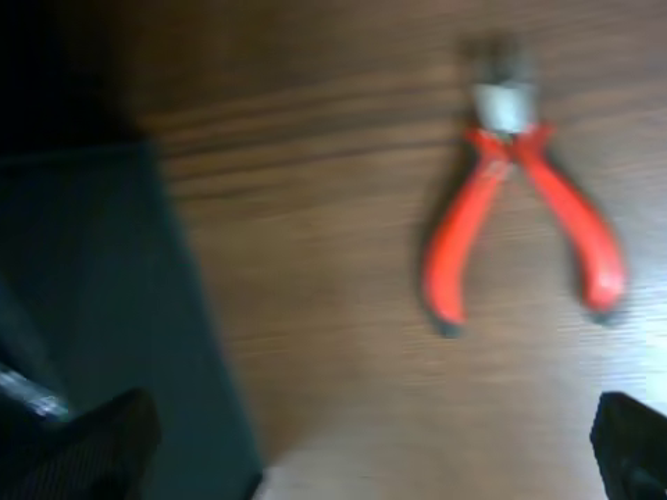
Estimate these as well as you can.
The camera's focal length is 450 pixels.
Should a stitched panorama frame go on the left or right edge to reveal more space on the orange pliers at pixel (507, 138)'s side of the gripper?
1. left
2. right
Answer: 2. right
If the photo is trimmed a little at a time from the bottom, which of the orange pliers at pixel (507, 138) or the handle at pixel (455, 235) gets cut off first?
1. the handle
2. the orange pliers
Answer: 1. the handle
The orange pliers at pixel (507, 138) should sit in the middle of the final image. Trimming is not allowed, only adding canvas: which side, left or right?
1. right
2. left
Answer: 1. right
